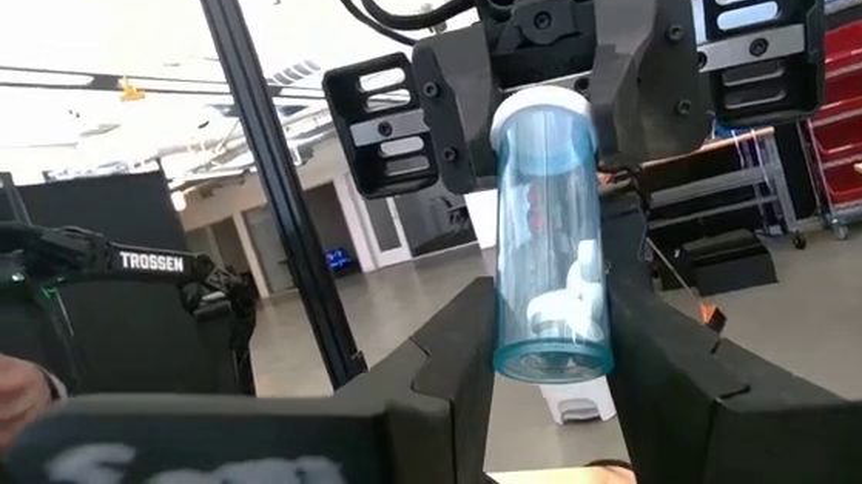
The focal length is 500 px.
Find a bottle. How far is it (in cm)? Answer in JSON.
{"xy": [552, 324], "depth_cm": 8.9}
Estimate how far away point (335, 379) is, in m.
0.597
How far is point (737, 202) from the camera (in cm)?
385.3
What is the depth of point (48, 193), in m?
1.743
